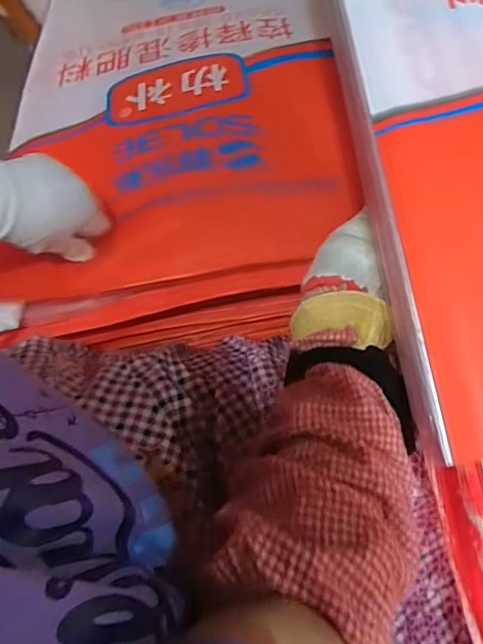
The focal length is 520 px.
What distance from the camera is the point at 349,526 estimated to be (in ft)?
0.850

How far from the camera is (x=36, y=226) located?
44.5cm

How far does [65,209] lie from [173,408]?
19.0cm

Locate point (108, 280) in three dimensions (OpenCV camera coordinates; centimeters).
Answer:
(-11.4, -4.2, 49.5)

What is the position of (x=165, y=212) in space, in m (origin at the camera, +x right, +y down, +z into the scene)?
(-0.071, -0.110, 0.520)

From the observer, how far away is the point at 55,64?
0.705 meters

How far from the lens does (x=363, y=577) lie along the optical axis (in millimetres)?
242

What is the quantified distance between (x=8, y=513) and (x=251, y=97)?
1.592ft

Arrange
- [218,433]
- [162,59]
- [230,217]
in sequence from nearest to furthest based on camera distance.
[218,433] < [230,217] < [162,59]

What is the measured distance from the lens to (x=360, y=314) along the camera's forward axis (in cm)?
35.0

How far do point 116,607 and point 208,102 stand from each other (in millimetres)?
509

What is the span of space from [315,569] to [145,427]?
0.178m

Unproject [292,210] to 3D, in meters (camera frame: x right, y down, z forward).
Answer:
(0.051, -0.113, 0.511)

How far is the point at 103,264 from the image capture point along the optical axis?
1.655 feet

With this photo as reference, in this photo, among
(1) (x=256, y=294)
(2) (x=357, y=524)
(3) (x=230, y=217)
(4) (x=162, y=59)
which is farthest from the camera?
(4) (x=162, y=59)

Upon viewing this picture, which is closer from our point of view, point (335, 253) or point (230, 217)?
point (335, 253)

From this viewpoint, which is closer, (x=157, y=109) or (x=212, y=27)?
(x=157, y=109)

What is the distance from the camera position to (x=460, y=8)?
0.351m

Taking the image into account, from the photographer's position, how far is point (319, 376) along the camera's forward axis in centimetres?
32.3

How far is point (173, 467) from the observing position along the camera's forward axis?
0.369 m

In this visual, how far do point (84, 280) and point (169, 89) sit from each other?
26.5cm

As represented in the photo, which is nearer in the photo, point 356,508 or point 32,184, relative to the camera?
point 356,508
